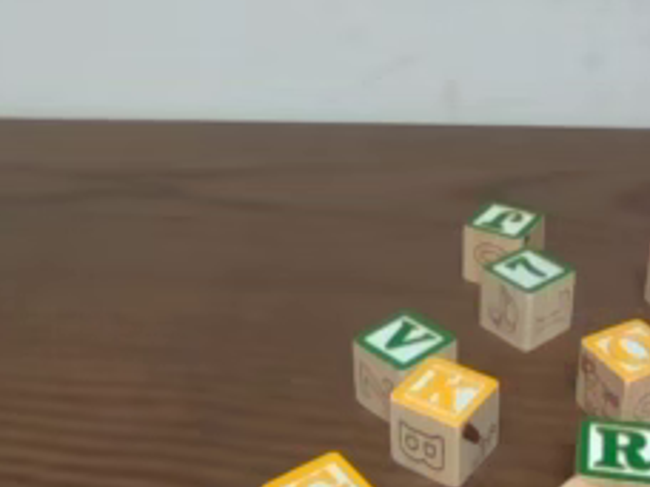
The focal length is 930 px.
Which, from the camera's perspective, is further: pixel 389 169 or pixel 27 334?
pixel 389 169

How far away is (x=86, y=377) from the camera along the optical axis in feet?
1.32

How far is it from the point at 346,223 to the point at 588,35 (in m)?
0.20

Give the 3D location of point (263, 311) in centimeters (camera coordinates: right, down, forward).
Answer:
(-2.8, 3.2, 43.7)

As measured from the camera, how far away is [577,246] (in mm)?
470

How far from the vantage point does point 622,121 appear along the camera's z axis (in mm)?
597

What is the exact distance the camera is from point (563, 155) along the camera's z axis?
1.863 feet

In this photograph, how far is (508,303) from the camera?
392mm

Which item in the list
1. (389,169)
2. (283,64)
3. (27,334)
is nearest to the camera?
(27,334)

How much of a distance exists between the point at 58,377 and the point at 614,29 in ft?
1.27

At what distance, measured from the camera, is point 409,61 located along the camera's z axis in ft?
1.99

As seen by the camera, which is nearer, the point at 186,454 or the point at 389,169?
the point at 186,454

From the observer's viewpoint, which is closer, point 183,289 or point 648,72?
point 183,289

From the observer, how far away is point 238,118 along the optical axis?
651mm

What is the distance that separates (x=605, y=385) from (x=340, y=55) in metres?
0.34

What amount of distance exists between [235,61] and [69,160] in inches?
4.98

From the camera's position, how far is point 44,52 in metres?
0.66

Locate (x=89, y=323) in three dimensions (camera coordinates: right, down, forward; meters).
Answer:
(-0.109, 0.038, 0.441)

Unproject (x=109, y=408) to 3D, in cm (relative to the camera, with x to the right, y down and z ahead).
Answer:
(-8.7, 6.8, 38.4)

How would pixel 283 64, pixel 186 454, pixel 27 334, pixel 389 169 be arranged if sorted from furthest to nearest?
1. pixel 283 64
2. pixel 389 169
3. pixel 27 334
4. pixel 186 454

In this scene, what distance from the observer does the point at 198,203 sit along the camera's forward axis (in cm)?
54.2

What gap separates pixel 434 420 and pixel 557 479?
0.172ft

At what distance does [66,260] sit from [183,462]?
180mm
